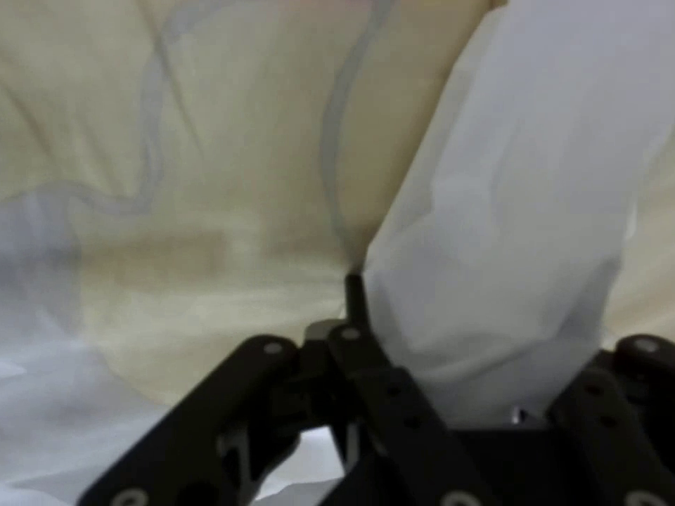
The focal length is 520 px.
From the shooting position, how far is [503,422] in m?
0.12

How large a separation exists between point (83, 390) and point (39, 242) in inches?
2.13

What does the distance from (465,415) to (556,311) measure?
0.03 m

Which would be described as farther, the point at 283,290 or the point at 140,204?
the point at 283,290

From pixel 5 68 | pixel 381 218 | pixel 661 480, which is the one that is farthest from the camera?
pixel 381 218

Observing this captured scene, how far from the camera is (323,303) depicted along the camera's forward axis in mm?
165

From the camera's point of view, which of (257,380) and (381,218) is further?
(381,218)

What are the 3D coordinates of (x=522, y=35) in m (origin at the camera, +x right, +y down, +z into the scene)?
(0.044, -0.052, 0.125)

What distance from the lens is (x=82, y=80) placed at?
108 mm

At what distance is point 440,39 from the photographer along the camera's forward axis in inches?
5.10

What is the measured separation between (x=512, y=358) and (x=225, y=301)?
0.266ft

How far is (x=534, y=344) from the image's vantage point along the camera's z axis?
12.4 centimetres

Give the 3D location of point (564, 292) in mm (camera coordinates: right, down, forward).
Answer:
(55, 10, 127)

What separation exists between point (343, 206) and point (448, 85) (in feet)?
0.14

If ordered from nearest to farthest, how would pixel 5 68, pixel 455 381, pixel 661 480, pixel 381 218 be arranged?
pixel 661 480, pixel 5 68, pixel 455 381, pixel 381 218

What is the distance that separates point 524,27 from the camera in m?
0.13

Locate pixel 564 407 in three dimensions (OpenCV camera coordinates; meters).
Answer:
(0.041, 0.028, 0.093)

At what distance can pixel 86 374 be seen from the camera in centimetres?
15.1

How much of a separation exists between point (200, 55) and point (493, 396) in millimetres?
101

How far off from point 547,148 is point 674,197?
4.02 inches

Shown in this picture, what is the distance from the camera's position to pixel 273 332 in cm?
16.6

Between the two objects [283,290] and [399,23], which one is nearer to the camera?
[399,23]

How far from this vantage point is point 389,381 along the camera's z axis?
0.325 feet
